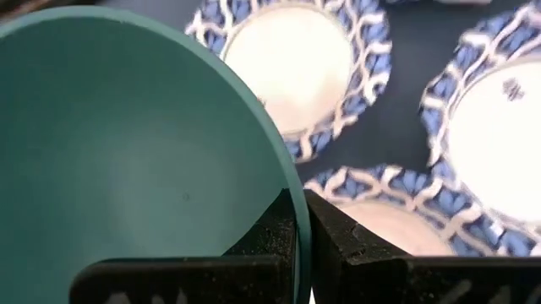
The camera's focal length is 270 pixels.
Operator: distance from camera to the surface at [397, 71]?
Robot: About 24.6 cm.
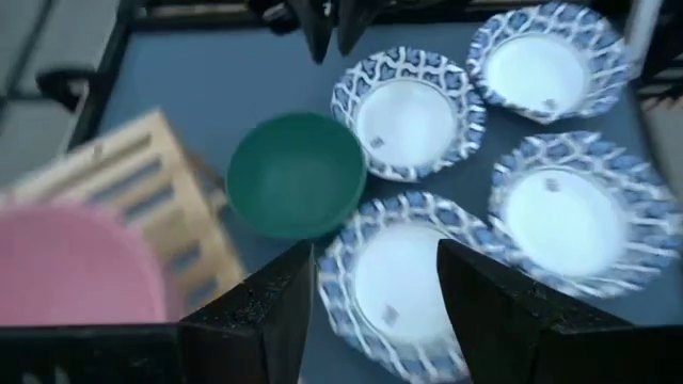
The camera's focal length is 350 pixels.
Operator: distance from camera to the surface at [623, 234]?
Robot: About 38.7 cm.
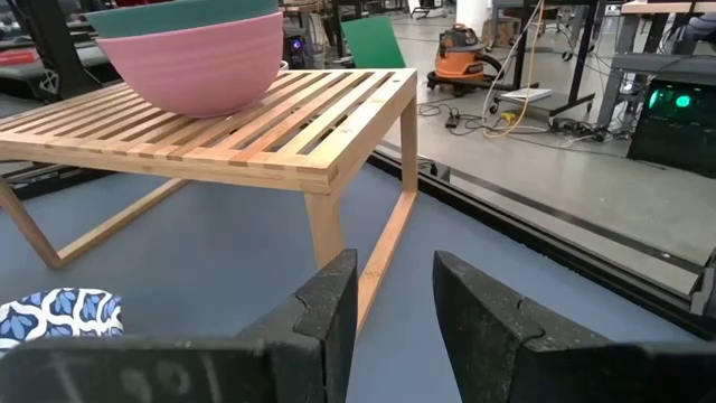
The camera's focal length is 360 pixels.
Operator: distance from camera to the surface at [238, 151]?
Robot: About 25.1 cm.
